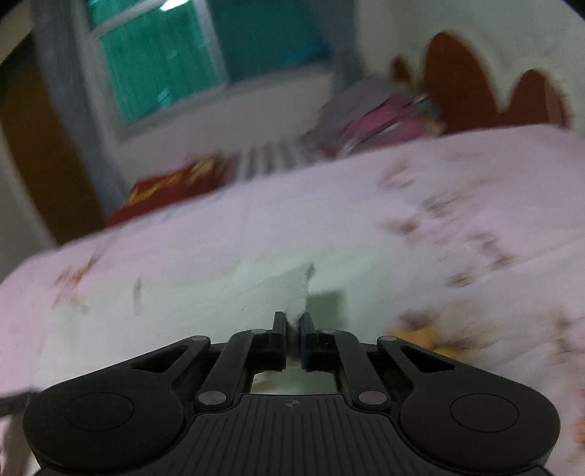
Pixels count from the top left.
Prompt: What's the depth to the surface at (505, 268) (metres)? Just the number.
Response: 0.205

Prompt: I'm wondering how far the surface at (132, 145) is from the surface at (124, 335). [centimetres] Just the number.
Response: 187.7

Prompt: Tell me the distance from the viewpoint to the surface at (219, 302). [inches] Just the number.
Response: 10.1

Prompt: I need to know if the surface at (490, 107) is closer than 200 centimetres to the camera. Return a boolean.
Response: true

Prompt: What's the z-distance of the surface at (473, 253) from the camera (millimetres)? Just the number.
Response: 234

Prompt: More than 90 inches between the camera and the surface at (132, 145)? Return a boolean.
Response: false

